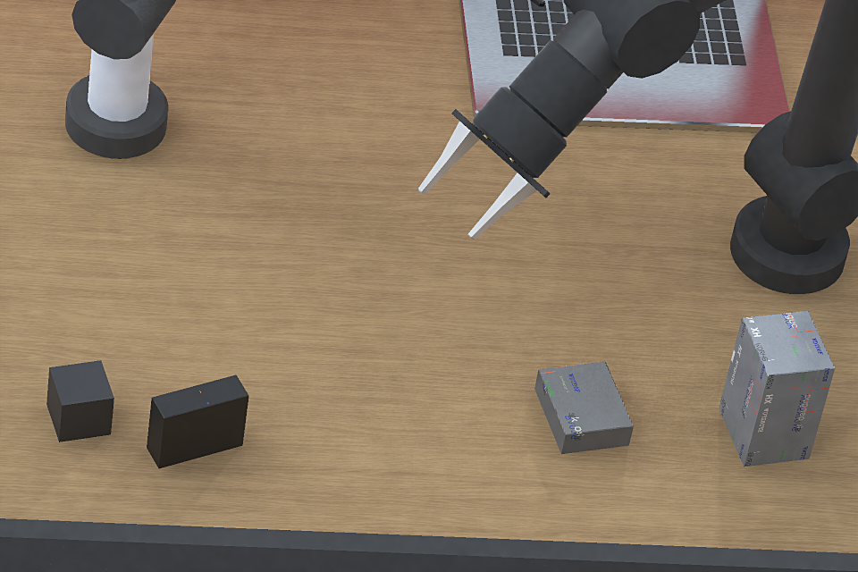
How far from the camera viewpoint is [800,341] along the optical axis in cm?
355.0

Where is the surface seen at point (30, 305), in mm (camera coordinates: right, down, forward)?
(-386, 19, 3640)

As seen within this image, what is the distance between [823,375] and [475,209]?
0.457m

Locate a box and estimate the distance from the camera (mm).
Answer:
[584,407], 3592 mm

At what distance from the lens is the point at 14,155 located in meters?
3.787

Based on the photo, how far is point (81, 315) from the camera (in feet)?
11.934

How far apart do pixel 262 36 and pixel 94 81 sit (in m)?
0.259

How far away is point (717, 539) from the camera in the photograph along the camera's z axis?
3.530 metres

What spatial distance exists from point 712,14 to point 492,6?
0.242m

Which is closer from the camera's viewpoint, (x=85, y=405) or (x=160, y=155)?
(x=85, y=405)

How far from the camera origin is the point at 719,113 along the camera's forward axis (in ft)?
12.953

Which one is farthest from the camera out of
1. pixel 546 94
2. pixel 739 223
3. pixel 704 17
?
pixel 704 17

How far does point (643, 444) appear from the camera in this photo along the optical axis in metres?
3.606

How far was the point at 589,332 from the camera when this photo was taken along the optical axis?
3707 millimetres

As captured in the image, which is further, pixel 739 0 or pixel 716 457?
pixel 739 0

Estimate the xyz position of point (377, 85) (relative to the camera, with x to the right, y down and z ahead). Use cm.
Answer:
(-5.4, -21.0, 393.2)

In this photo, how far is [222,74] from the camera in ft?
12.843

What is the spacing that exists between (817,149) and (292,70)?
0.590 metres
